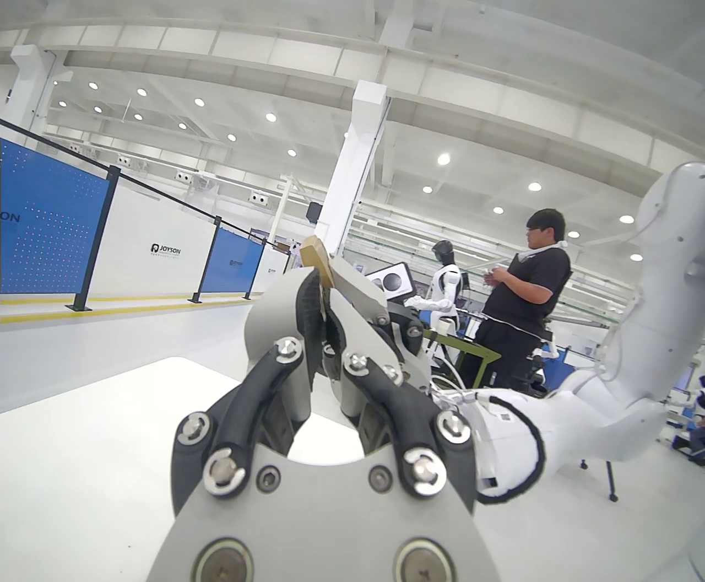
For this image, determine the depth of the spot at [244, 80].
268 in from the camera.

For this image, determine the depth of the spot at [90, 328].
69 in from the camera.

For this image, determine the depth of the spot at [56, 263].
68 in from the camera.

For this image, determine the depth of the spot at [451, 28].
228 in from the camera.

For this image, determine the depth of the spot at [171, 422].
17 in from the camera.

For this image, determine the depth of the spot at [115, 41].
260 in from the camera.

